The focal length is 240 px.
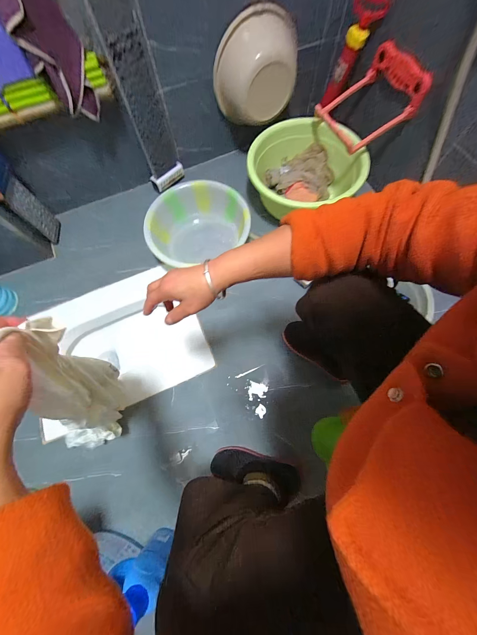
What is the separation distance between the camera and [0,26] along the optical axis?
51.6 cm

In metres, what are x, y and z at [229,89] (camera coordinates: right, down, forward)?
(-0.030, -0.749, 0.791)

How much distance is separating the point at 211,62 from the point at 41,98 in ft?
1.795

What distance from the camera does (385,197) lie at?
0.863ft

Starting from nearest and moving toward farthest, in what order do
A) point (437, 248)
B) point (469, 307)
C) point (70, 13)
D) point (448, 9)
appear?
point (469, 307) < point (437, 248) < point (70, 13) < point (448, 9)

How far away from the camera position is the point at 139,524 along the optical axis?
62.8cm

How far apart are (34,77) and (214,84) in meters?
0.490

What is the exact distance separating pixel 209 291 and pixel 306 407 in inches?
21.51

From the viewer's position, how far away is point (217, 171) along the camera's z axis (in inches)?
41.08

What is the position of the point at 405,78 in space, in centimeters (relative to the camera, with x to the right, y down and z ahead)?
(48.9, -70.2, 70.7)

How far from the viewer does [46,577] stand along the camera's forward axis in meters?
0.133

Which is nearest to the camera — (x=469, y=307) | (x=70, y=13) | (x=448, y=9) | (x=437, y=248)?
(x=469, y=307)

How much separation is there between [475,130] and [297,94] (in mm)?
733

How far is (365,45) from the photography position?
0.764 m

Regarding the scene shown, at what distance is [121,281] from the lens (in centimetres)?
88.1

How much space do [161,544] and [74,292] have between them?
82.5 cm

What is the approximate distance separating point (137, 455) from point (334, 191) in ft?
3.714

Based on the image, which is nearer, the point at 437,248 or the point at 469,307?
the point at 469,307

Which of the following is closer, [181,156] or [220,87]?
[220,87]

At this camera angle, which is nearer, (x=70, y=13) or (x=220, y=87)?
(x=70, y=13)

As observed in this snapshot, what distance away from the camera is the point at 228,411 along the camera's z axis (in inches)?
29.21

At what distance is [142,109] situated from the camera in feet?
2.496

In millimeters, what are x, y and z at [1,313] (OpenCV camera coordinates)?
(-808, -12, 821)
